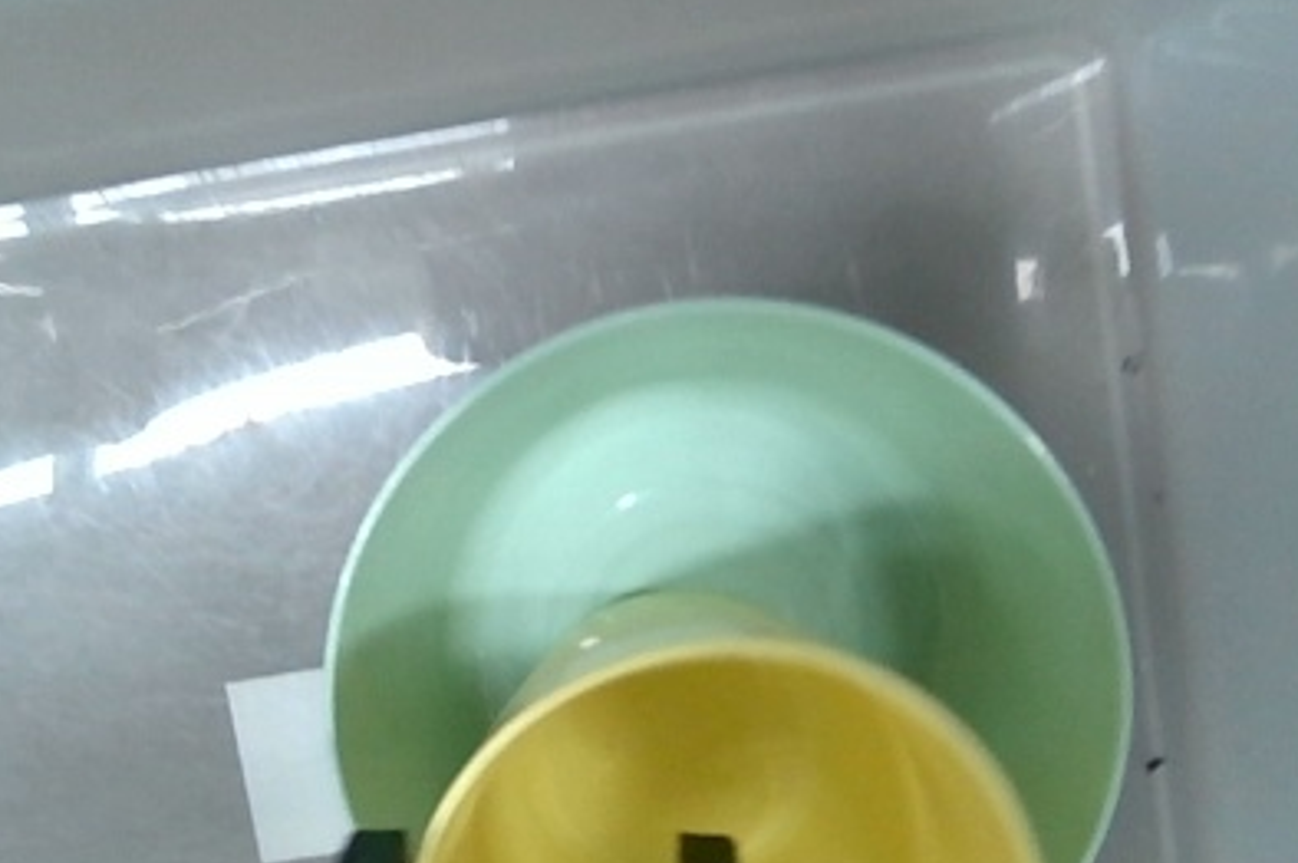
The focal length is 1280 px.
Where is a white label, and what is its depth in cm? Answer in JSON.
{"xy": [284, 769], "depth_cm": 23.6}
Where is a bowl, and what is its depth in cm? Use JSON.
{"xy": [703, 462], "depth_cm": 22.7}
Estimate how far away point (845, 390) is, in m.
0.21
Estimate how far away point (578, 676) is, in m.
0.15
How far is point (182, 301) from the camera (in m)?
0.23
